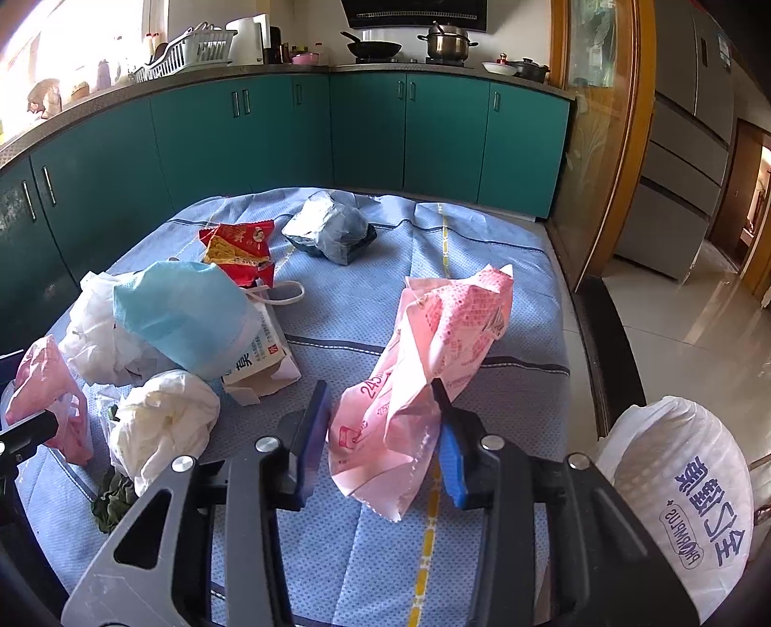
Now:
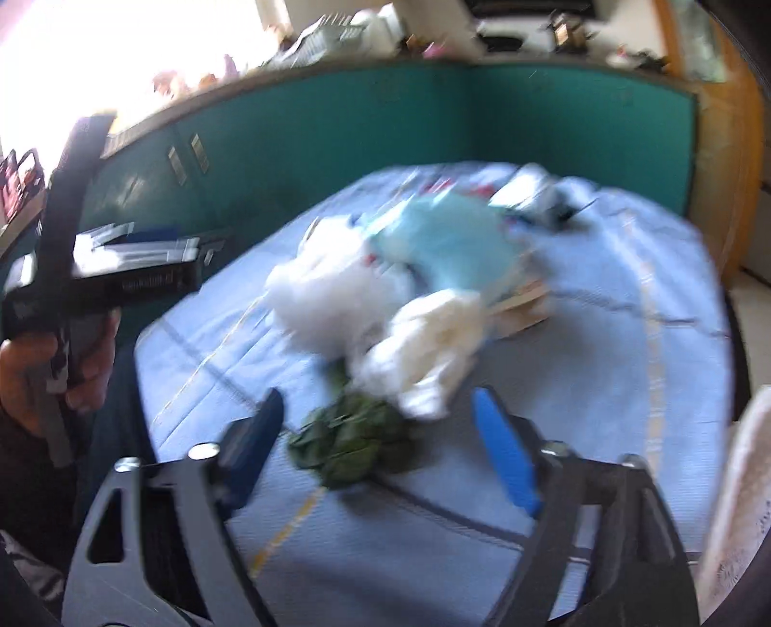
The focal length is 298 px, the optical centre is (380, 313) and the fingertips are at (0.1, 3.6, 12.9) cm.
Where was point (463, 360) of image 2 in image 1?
[174, 447]
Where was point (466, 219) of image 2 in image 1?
[170, 296]
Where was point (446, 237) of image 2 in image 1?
[155, 318]
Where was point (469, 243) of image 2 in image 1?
[182, 320]
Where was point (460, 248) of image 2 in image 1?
[176, 325]
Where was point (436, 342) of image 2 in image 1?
[159, 427]
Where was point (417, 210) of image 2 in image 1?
[120, 294]
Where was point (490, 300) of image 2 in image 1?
[226, 370]
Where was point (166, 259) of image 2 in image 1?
out of view
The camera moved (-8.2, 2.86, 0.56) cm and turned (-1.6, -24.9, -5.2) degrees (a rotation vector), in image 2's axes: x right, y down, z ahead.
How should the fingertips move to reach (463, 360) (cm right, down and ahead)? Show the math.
In image 1: (174, 447)
Lens distortion: too large to triangulate
Estimated depth ≈ 13.9 cm
Right of the camera ≈ 4.0 cm
Down from the camera ≈ 2.3 cm
From the fingertips = (right, down, depth) − fingertips = (4.0, 2.3, 13.9) − (0.1, 3.6, 12.9) = (3.9, -1.3, 1.0) cm
Between the fingers? maybe
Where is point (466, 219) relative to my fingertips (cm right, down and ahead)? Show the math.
In image 1: (170, 296)
Lens distortion: too large to triangulate
Estimated depth ≈ 13.3 cm
Right of the camera ≈ 4.1 cm
Down from the camera ≈ -4.5 cm
From the fingertips = (right, down, depth) − fingertips = (4.1, -4.5, 13.3) − (0.1, 3.6, 12.9) = (4.0, -8.1, 0.4) cm
Between the fingers? no
